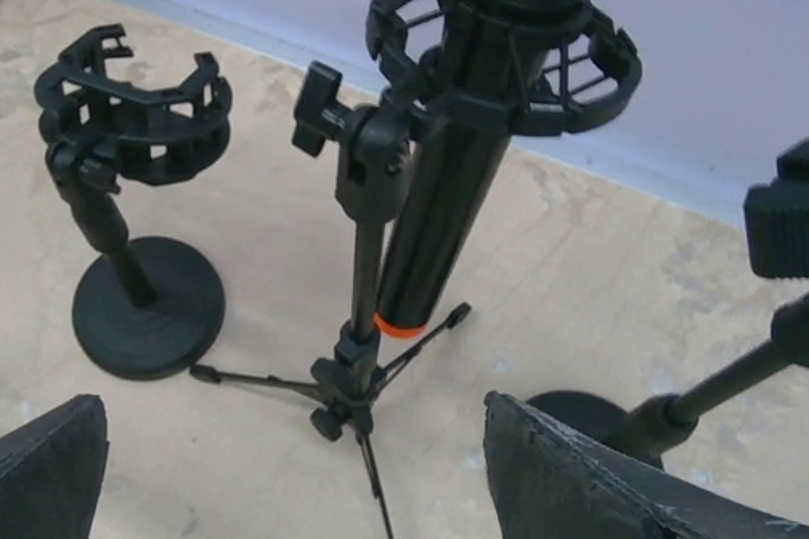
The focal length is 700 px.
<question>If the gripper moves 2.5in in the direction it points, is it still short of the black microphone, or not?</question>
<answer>Yes</answer>
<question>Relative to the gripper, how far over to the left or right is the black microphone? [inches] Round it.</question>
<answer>I'd say 3in to the right.</answer>
